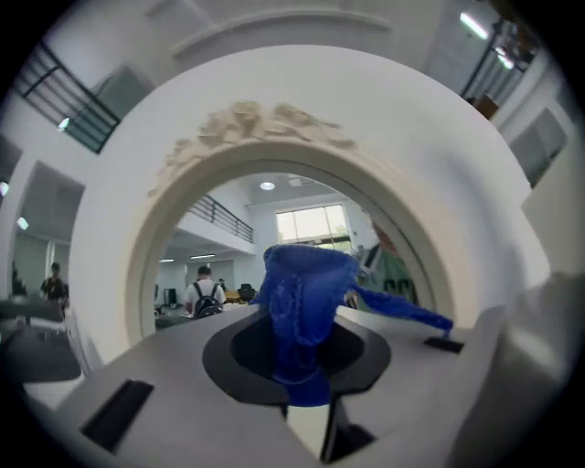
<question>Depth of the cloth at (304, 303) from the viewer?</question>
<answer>8.3cm</answer>
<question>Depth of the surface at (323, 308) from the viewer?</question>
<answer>8.1cm</answer>
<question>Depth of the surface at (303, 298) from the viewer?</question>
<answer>8.4cm</answer>
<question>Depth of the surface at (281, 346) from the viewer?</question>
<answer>8.2cm</answer>
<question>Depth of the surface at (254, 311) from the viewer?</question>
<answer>8.3cm</answer>
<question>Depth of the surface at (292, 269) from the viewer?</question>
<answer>9.2cm</answer>
